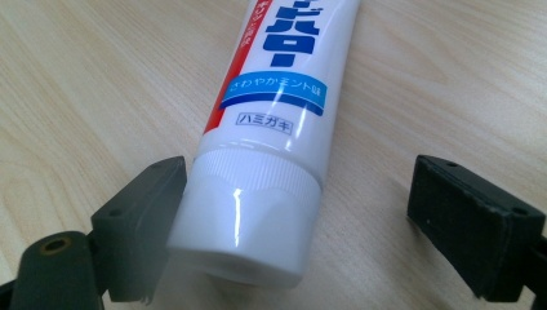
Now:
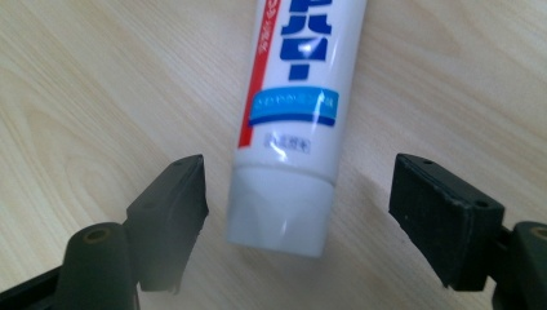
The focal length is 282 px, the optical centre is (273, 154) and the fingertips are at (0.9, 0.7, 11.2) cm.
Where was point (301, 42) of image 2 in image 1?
[287, 38]
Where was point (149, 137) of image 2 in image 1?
[102, 144]
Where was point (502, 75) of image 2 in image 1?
[492, 102]
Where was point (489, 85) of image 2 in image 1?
[481, 110]
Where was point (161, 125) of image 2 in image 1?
[121, 133]
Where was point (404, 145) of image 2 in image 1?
[400, 164]
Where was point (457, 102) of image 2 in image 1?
[452, 124]
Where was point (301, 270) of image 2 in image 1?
out of view
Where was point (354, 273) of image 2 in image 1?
out of view
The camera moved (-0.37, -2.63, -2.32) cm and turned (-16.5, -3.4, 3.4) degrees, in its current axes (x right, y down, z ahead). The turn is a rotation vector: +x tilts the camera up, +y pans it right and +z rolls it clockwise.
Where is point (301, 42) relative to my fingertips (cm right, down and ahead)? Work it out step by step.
In image 1: (287, 38)
Lens distortion: small
Without the rotation = (287, 38) rotated by (16.5, 3.4, -3.4) degrees = (297, -75)
Disparity in y = -75 - 42 = -117 px
Pixels from centre = -75 - 154 = -229 px
Depth = (focal length * move down - pixels from centre * move ahead) / disparity = (282 * (-2.63) - (-229) * (-2.32)) / (-117) = (-741.66 - 531.28) / (-117) = -1272.94 / (-117) = 10.9 cm
Right of the camera = (x - centre x) * depth / focal length = (301 - 273) * 10.9 / 282 = 1.1 cm
Down from the camera = (y - centre y) * depth / focal length = (42 - 154) * 10.9 / 282 = -4.3 cm
From the fingertips = (right, down, depth) - fingertips = (1.1, -4.3, 10.9) - (0.9, 0.7, 11.2) = (0.2, -5.0, -0.3) cm
Between the fingers? no
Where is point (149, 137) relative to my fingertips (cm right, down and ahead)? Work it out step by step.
In image 1: (102, 144)
Lens distortion: small
Without the rotation = (102, 144) rotated by (16.5, 3.4, -3.4) degrees = (114, 71)
Disparity in y = 71 - 137 = -66 px
Pixels from centre = 71 - 154 = -83 px
Depth = (focal length * move down - pixels from centre * move ahead) / disparity = (282 * (-2.63) - (-83) * (-2.32)) / (-66) = (-741.66 - 192.56) / (-66) = -934.22 / (-66) = 14.2 cm
Right of the camera = (x - centre x) * depth / focal length = (149 - 273) * 14.2 / 282 = -6.2 cm
Down from the camera = (y - centre y) * depth / focal length = (137 - 154) * 14.2 / 282 = -0.9 cm
From the fingertips = (right, down, depth) - fingertips = (-6.2, -0.9, 14.2) - (0.9, 0.7, 11.2) = (-7.1, -1.6, 3.0) cm
Between the fingers? no
